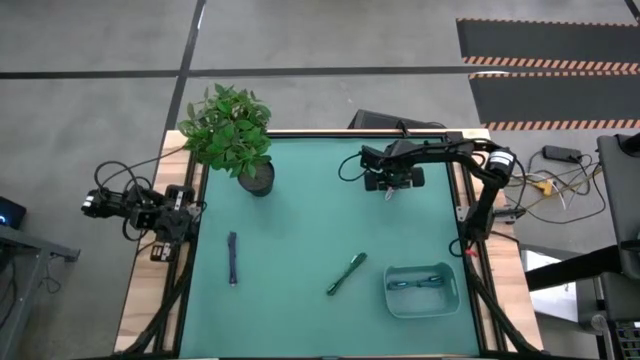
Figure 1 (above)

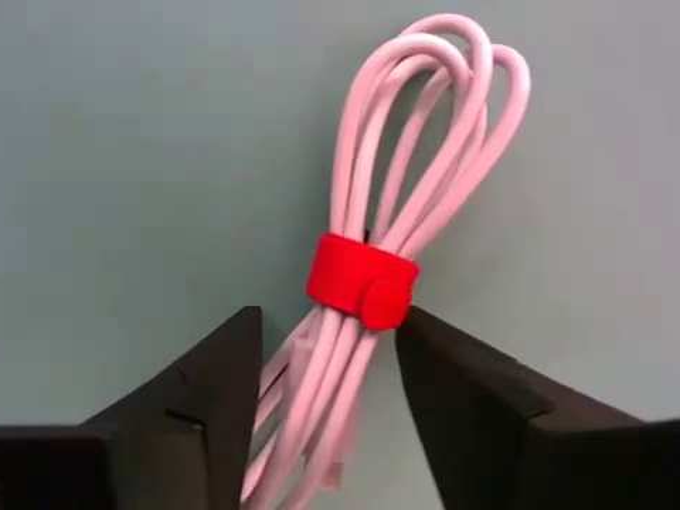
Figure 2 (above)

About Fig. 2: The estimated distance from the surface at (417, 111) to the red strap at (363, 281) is 3.8 cm.
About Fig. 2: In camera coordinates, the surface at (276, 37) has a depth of 10.0 cm.
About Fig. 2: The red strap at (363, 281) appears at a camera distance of 8.4 cm.
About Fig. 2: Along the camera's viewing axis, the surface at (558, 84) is 11.6 cm out.
